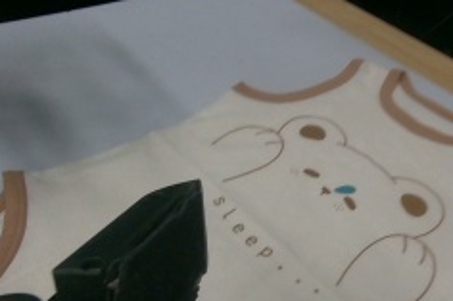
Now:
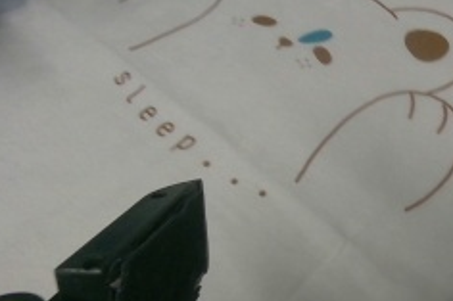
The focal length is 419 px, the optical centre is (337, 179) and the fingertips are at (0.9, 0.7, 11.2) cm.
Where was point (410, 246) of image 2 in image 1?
out of view
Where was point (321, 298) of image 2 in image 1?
out of view
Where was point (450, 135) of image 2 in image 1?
[427, 266]
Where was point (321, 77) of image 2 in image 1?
[349, 218]
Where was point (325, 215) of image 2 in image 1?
out of view
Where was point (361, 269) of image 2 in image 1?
out of view
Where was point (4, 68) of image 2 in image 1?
[136, 181]
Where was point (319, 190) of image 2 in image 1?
[350, 293]
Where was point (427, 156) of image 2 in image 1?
[413, 278]
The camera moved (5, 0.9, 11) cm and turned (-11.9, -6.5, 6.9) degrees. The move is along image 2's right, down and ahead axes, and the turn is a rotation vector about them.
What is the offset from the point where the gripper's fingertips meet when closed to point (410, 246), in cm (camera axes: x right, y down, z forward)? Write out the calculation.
Same point in image 1: out of view, so can't triangulate
Depth by eye ≈ 14.2 cm
Right of the camera = (x - centre x) * depth / focal length = (410 - 337) * 14.2 / 419 = 2.5 cm
Down from the camera = (y - centre y) * depth / focal length = (246 - 179) * 14.2 / 419 = 2.3 cm
Offset = (right, down, depth) - fingertips = (2.5, 2.3, 14.2) - (0.9, 0.7, 11.2) = (1.6, 1.6, 3.0) cm
If I closed now, would that point be between the fingertips? no
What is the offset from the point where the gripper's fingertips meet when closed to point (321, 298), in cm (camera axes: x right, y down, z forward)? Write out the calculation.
Same point in image 1: out of view, so can't triangulate
Depth by eye ≈ 13.4 cm
Right of the camera = (x - centre x) * depth / focal length = (321 - 337) * 13.4 / 419 = -0.5 cm
Down from the camera = (y - centre y) * depth / focal length = (298 - 179) * 13.4 / 419 = 3.8 cm
Offset = (right, down, depth) - fingertips = (-0.5, 3.8, 13.4) - (0.9, 0.7, 11.2) = (-1.4, 3.1, 2.2) cm
If I closed now, would that point be between the fingertips? no
